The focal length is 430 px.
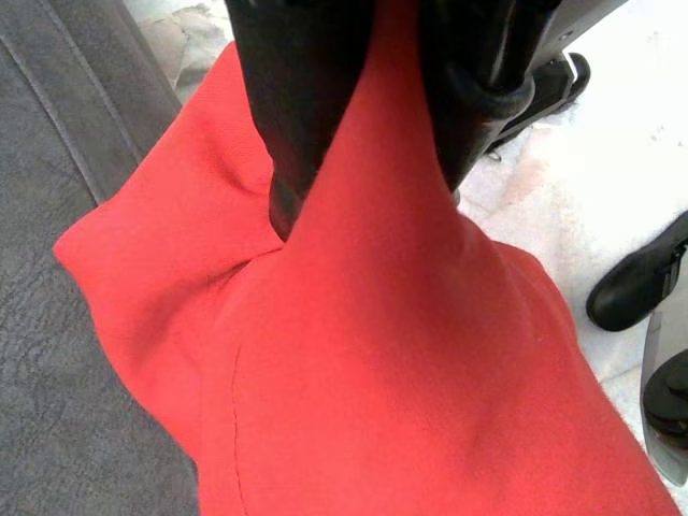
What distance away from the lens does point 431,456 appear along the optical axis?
6.3 cm

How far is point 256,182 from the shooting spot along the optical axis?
9.9 centimetres

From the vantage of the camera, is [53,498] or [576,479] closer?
[576,479]

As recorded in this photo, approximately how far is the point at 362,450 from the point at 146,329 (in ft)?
0.227

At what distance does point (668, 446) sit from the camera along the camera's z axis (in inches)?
12.46

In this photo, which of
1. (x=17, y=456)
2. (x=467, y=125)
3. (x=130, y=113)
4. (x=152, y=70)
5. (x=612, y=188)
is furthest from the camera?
(x=612, y=188)

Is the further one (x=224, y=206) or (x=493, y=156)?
(x=493, y=156)

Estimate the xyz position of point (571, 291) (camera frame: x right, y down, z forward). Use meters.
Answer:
(0.301, 0.048, 0.567)

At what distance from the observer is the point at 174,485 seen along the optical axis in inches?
7.07

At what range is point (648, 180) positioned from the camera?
0.554 meters

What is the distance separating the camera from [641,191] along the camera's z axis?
0.553 meters

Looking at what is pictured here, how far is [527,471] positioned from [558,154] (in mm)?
587

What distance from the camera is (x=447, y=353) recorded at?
0.064 m

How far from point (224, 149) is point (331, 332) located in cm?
5.9

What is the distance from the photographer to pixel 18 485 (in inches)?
6.45

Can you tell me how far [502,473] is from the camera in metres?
0.064

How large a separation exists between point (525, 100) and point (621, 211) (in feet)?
1.967

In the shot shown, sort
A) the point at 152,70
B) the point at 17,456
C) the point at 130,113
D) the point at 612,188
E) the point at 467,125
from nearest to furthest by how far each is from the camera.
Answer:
the point at 467,125
the point at 17,456
the point at 130,113
the point at 152,70
the point at 612,188

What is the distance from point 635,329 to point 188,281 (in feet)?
2.050

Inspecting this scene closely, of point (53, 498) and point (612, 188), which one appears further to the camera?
point (612, 188)

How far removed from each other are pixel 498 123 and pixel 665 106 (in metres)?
0.650

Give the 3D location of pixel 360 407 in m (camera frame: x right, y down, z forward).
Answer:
(0.002, 0.023, 0.064)

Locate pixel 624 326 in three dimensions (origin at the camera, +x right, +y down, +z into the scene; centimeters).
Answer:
(36.2, 9.2, 54.9)
